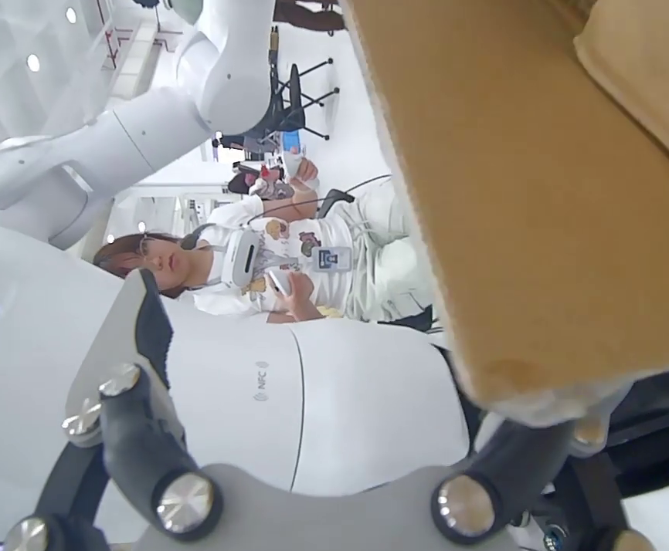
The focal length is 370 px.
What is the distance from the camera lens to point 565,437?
6.7 centimetres

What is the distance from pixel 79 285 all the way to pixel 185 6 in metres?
2.62

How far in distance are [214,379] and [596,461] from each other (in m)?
0.31

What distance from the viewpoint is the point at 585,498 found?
73 millimetres

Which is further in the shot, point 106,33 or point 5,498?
point 106,33

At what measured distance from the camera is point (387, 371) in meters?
0.40

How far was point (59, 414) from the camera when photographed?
0.869ft

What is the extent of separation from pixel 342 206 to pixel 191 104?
0.73m

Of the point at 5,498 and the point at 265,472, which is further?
the point at 265,472

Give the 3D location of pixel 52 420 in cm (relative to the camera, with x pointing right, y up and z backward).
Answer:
(-20.2, -10.4, -26.1)

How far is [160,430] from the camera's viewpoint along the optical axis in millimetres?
74

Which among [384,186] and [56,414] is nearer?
[56,414]

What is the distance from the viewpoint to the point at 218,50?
0.41 meters

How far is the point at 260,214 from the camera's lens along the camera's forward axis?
3.418 feet

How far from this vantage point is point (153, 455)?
6.7 centimetres

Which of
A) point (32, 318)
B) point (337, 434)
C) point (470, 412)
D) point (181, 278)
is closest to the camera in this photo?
point (32, 318)

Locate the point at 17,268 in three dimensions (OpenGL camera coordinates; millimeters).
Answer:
(-259, 5, -291)

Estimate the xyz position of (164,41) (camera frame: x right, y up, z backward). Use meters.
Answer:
(-2.883, 3.902, -5.774)

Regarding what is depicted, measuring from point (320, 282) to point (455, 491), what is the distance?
974 millimetres

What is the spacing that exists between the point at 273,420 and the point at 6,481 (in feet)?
0.62

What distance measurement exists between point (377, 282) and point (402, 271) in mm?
87

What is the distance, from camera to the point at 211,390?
0.33m

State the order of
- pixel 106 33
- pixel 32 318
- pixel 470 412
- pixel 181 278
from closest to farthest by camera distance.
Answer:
pixel 32 318, pixel 470 412, pixel 181 278, pixel 106 33
